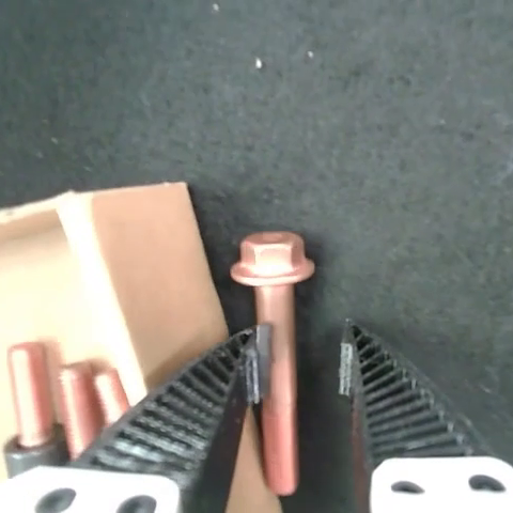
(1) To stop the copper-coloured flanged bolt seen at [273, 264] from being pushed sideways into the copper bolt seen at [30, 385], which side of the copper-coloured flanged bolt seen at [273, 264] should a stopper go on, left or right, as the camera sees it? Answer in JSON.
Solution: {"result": "left"}
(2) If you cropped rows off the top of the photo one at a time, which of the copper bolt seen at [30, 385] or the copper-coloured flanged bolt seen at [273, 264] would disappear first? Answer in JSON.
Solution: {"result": "the copper-coloured flanged bolt"}
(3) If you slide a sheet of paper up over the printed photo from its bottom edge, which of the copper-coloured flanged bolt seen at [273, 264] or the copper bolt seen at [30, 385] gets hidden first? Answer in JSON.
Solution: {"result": "the copper bolt"}
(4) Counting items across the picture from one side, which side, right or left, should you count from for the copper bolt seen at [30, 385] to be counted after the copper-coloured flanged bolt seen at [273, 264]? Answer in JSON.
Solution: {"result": "right"}
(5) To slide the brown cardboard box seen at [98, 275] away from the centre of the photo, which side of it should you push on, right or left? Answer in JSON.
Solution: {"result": "right"}
